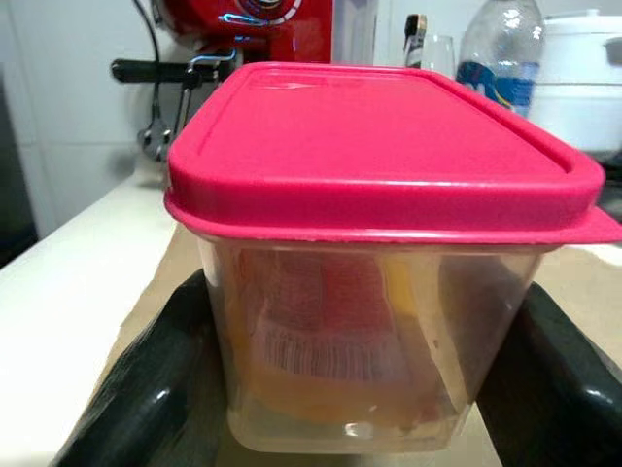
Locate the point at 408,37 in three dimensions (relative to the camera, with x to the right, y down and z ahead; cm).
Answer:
(14.1, -29.4, 58.5)

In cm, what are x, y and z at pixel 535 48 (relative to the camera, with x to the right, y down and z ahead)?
(17.6, -14.9, 31.2)

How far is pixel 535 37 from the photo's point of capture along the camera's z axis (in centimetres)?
30.9

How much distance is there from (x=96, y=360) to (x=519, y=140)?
0.187 meters

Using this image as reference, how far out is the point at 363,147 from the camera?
0.065 metres

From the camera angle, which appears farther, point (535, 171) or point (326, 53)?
point (326, 53)

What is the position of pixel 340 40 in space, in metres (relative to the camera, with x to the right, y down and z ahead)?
(0.030, -0.219, 0.443)

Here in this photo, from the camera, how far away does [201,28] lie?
0.421m

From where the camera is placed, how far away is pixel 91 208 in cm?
43.3

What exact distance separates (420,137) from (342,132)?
0.014 metres

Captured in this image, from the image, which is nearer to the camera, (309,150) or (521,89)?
(309,150)

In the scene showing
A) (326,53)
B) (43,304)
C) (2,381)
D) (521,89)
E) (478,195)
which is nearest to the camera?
(478,195)

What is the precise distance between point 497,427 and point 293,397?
0.039 meters

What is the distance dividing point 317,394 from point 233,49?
1.493 feet

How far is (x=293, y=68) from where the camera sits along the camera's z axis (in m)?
0.126

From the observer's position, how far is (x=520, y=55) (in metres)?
0.309

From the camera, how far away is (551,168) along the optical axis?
6.1 centimetres

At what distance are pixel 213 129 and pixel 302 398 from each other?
0.055 meters

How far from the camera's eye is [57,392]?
0.157m

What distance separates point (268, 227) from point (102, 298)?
219mm

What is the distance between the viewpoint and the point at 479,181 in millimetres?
52

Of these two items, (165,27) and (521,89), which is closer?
(521,89)

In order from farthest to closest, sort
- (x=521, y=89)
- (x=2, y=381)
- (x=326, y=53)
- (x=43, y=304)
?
(x=326, y=53)
(x=521, y=89)
(x=43, y=304)
(x=2, y=381)
